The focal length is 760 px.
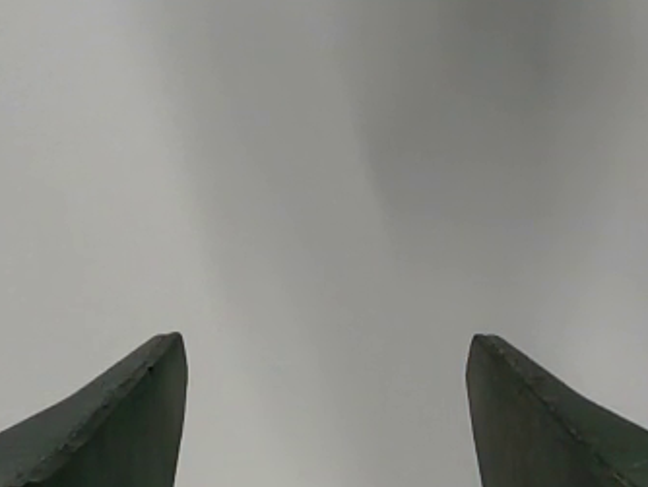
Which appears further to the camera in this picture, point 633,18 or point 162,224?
point 162,224

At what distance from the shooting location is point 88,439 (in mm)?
95

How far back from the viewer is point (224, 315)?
0.275 metres

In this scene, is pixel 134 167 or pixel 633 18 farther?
pixel 134 167

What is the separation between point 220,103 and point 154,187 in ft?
0.138

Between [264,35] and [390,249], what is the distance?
0.264 feet

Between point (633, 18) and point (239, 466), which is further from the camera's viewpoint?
point (239, 466)

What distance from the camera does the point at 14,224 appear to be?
0.299 meters

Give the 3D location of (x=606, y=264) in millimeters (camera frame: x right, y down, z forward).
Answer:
(87, 6, 222)

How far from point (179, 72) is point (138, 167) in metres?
0.039

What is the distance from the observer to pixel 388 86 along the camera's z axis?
230 mm

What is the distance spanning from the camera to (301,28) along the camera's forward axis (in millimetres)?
236

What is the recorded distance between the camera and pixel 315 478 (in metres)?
0.281

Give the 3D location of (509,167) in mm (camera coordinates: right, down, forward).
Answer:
(57, -23, 224)

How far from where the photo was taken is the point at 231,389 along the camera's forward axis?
0.283m

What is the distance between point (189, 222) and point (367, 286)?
0.071 m

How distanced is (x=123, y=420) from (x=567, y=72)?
0.162 metres

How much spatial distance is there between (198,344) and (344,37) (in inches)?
5.01

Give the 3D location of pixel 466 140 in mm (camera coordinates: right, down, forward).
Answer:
(44, -31, 226)

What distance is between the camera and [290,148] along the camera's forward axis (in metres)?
0.248

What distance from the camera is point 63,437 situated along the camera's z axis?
0.094 metres
